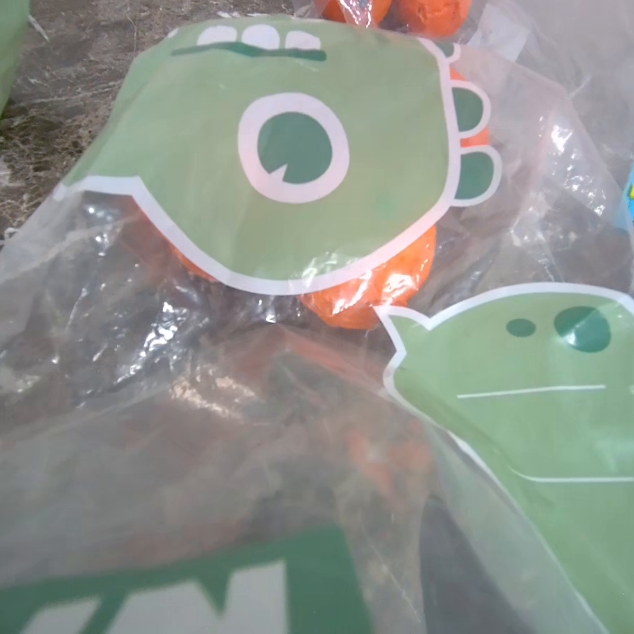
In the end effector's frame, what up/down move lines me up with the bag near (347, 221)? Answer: Move 5.5 centimetres up.
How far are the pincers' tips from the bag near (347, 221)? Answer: It's 9.6 centimetres.
